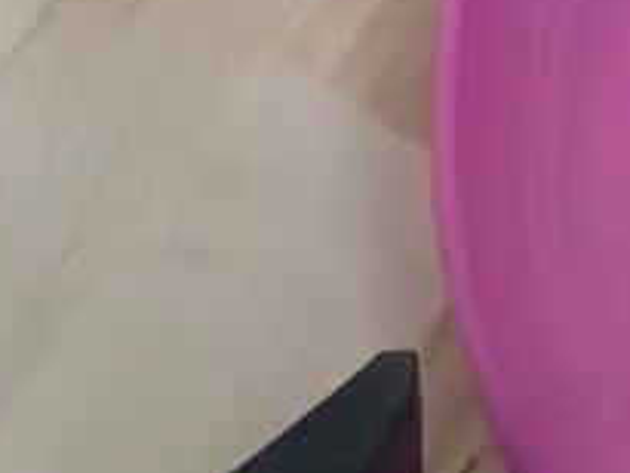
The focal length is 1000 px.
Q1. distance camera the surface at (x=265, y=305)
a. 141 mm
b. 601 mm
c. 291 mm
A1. a.

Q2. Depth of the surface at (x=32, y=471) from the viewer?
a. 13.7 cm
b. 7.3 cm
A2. a.

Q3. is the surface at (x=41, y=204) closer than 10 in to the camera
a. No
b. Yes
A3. b.

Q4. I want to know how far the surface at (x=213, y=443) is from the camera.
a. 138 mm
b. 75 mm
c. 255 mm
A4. a.

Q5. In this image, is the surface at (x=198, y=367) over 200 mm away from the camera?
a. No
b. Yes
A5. a.

